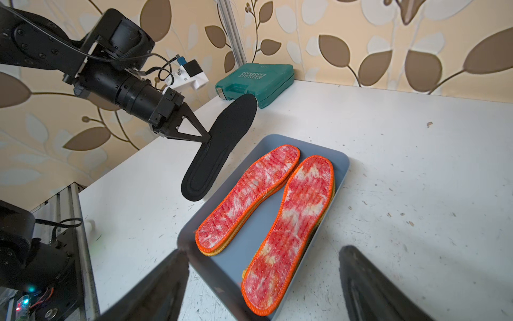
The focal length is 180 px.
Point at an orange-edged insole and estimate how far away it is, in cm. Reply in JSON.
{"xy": [309, 193], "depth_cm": 29.2}
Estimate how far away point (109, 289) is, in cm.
30.7
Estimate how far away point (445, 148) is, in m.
0.32
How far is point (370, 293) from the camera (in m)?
0.07
